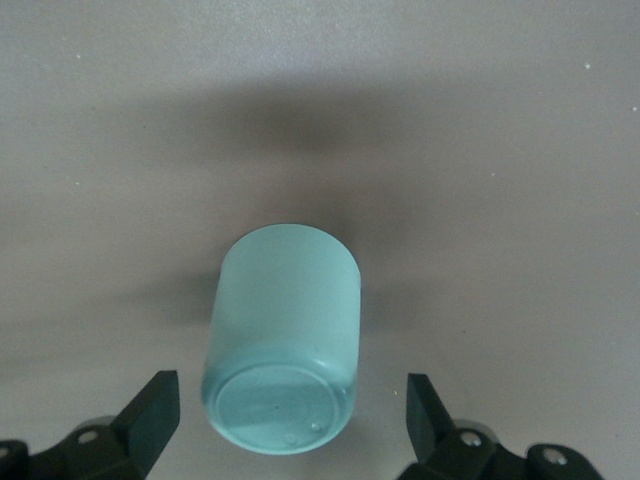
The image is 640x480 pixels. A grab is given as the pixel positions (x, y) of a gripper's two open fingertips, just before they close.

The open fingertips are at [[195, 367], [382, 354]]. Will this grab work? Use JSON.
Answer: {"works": true}

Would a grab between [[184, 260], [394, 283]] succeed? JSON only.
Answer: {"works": false, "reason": "slips"}

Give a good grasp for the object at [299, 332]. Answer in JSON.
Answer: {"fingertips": [[187, 331], [380, 346]]}

